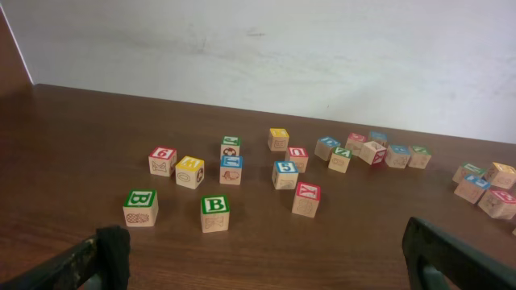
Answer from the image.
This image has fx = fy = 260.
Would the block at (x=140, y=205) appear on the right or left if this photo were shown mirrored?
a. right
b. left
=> a
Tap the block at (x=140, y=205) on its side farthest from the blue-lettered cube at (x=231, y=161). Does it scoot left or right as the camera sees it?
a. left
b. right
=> b
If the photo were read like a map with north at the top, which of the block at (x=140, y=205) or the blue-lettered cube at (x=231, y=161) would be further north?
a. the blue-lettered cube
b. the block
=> a
